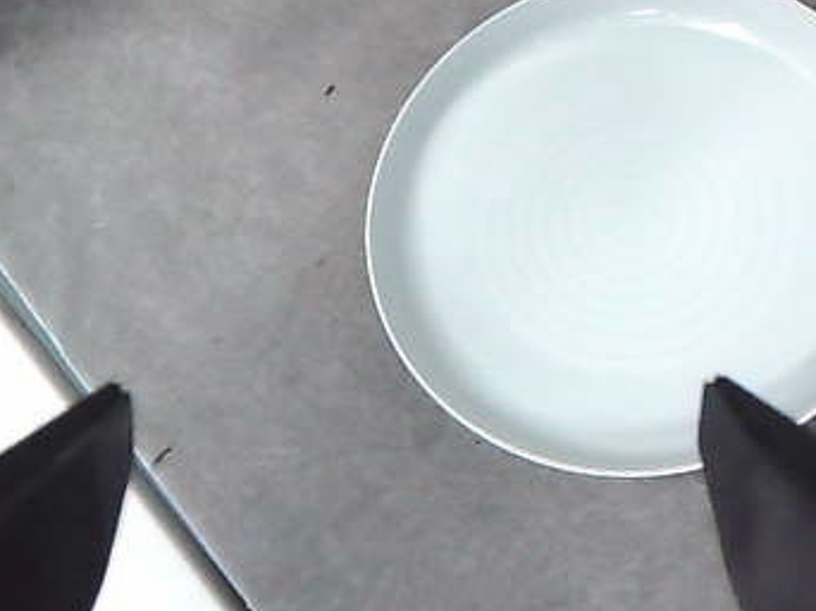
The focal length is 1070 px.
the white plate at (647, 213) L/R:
Right
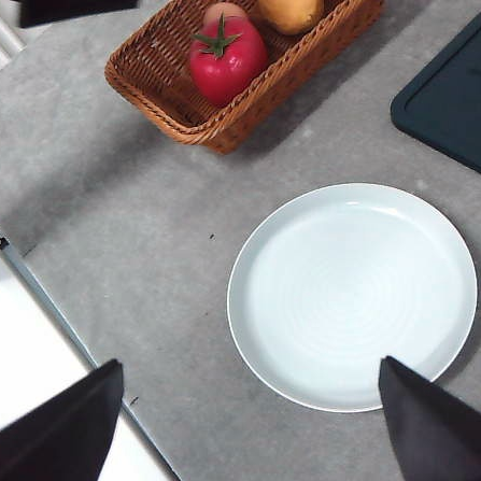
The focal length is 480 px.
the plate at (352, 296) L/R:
Right
